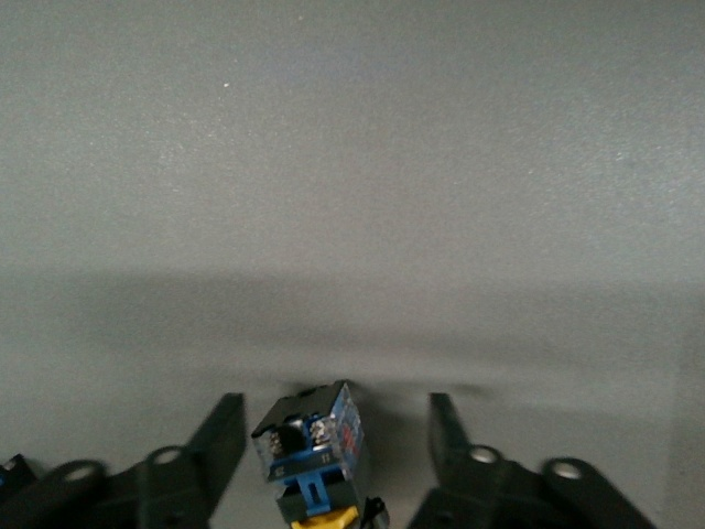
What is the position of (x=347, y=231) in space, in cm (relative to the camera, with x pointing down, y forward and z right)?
(-1.4, 17.0, -0.3)

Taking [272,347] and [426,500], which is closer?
[426,500]

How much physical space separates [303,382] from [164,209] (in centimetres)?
9.2

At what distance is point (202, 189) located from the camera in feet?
0.572

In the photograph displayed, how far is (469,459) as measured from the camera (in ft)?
0.358

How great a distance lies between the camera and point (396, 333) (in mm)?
172

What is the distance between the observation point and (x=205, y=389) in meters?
0.182

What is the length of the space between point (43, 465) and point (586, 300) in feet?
0.809

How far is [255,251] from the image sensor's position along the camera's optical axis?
0.573 ft

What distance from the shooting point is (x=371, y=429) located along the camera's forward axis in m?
0.177

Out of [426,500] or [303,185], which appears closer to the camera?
[426,500]

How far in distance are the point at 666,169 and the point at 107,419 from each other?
0.251 m

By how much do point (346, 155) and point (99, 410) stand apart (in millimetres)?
155

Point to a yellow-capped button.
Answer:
(311, 442)

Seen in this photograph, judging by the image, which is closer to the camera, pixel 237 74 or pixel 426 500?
pixel 426 500

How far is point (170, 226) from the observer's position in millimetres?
177

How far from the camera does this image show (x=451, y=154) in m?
0.164

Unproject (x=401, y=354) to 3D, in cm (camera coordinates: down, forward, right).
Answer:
(3.6, 17.3, 1.9)
